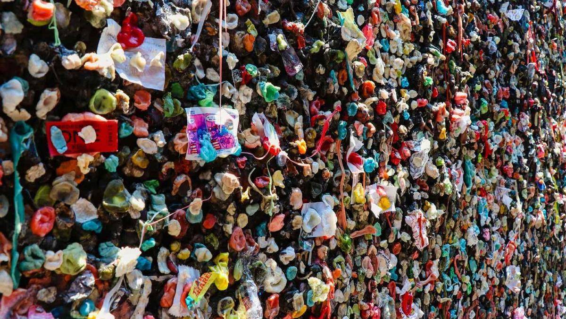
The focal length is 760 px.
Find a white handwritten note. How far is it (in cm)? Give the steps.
Location: (146, 53)
Endpoints: (102, 30), (164, 81)
Size in pixels = sqrt((164 - 102)^2 + (81 - 30)^2) = 80 px
Real size ≈ 5.7 cm
Depth = focal length * real size / size in pixels = 760 * 5.7 / 80 = 54.1 cm
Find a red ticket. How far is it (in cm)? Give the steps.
Location: (78, 141)
Endpoints: (47, 137), (117, 135)
Size in pixels = sqrt((117 - 47)^2 + (137 - 135)^2) = 70 px
Real size ≈ 4.6 cm
Depth = focal length * real size / size in pixels = 760 * 4.6 / 70 = 49.9 cm
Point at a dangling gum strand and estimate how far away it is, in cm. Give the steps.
Location: (342, 188)
Endpoints: (339, 140), (344, 229)
Size in pixels = sqrt((344 - 339)^2 + (229 - 140)^2) = 89 px
Real size ≈ 8.3 cm
Depth = focal length * real size / size in pixels = 760 * 8.3 / 89 = 70.9 cm
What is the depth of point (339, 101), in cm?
69.3
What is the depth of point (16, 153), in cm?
47.5
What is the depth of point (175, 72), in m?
0.557
